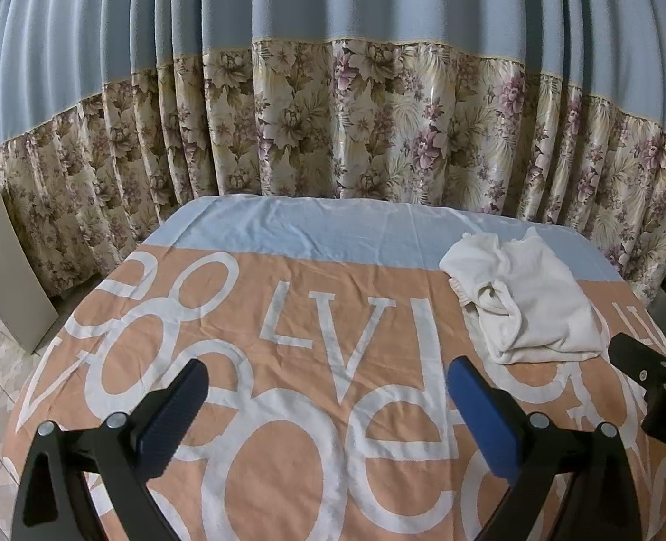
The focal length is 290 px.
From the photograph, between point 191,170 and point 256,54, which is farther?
point 191,170

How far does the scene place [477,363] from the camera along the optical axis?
0.288 metres

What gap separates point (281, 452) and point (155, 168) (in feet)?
3.044

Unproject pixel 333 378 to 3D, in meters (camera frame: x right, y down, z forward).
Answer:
(0.000, 0.109, 0.280)

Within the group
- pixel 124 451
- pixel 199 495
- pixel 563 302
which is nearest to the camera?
pixel 124 451

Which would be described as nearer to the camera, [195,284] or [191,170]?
[195,284]

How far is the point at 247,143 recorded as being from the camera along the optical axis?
2.681 ft

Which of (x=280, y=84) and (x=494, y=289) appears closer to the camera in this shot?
(x=494, y=289)

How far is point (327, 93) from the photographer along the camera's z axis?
724 mm

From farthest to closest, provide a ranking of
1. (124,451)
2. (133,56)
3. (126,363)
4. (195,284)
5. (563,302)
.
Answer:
(133,56) → (195,284) → (563,302) → (126,363) → (124,451)

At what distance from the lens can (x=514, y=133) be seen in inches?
23.35

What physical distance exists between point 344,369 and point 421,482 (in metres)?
0.140

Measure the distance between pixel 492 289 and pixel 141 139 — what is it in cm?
99.4

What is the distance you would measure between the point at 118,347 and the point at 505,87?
3.080ft

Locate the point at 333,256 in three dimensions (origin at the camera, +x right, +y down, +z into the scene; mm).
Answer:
(2, -21, 461)

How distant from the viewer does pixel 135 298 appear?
363 millimetres

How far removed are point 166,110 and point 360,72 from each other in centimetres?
56.6

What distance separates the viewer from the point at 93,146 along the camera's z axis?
779mm

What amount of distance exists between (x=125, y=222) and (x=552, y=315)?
1.393 metres

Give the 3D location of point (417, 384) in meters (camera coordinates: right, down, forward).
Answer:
(0.085, 0.115, 0.271)

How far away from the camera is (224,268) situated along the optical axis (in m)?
0.430

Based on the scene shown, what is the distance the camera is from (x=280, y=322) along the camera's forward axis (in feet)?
1.128

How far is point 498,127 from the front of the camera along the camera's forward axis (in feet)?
2.001
